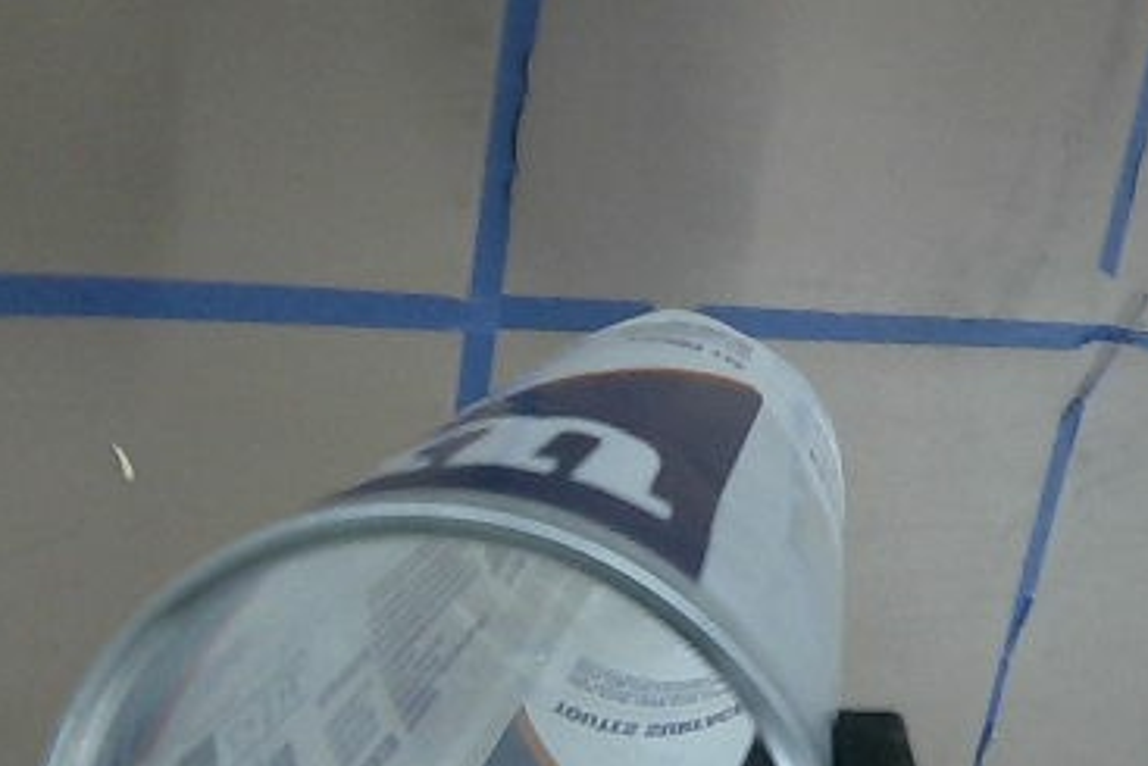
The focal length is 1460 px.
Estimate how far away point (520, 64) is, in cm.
37.7
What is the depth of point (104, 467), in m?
0.356
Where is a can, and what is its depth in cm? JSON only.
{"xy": [486, 680], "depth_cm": 22.1}
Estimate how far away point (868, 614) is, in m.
0.519
